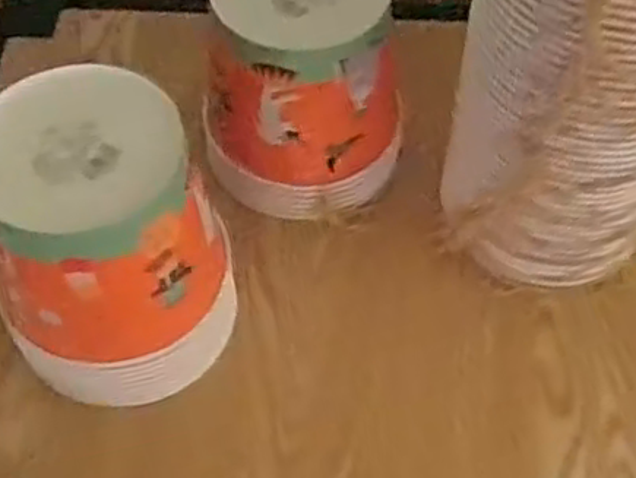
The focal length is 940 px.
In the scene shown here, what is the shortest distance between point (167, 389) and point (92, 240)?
0.171 m

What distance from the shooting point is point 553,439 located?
66.1 centimetres

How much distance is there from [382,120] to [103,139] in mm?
274

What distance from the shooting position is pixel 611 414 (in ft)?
2.199

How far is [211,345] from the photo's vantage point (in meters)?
0.690

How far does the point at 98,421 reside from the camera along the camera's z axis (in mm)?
661

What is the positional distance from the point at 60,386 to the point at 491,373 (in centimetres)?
31.2

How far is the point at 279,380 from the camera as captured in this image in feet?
2.217

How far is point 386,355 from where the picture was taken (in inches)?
27.02

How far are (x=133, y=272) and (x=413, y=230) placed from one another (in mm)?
271

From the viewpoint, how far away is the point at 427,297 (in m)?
0.717

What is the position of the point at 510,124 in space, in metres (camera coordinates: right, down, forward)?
(0.124, -0.073, 0.603)

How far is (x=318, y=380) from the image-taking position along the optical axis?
676 mm

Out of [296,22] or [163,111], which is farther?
[296,22]

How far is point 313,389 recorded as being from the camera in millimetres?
672

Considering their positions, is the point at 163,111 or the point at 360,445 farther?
the point at 360,445

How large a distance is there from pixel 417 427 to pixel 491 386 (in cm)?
6.6

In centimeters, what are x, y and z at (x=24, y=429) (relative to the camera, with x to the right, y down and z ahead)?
(-20.7, 13.4, 66.0)

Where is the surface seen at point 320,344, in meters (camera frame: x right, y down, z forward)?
(0.002, 0.078, 0.692)

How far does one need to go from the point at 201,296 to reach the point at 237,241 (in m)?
0.119
